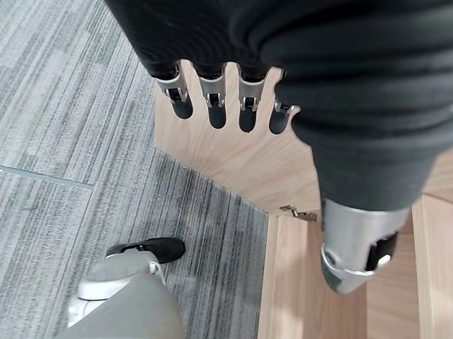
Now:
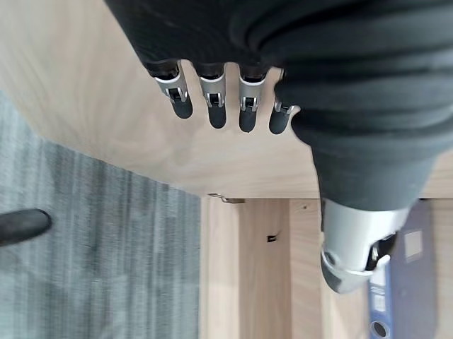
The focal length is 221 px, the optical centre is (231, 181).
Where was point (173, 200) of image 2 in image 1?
[243, 215]
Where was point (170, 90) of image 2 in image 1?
on the gripper
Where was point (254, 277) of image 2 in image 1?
[322, 314]
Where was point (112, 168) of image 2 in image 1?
[199, 177]
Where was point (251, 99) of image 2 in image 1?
on the gripper
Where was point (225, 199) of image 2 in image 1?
[296, 213]
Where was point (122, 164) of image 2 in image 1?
[209, 172]
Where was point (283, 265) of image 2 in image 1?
[357, 311]
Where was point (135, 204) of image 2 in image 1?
[212, 212]
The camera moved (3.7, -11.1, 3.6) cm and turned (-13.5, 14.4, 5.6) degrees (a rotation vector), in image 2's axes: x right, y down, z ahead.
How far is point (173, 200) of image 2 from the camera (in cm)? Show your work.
In image 1: (243, 215)
Lens distortion: small
With the camera's turn undone = (243, 215) rotated by (13.5, -14.4, -5.6) degrees = (188, 164)
Shift in y = 164 - 200 = -36 px
Pixels from centre = 164 - 181 = -17 px
Depth = (focal length * move down - pixels from centre * move ahead) / shift = (221 * (-11.1) - (-17) * 3.6) / (-36) = (-2453.1 - (-61.2)) / (-36) = -2391.9 / (-36) = 66.4 cm
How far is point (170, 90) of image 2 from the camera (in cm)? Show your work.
In image 1: it moves with the camera, so can't triangulate
Depth ~ 12.4 cm
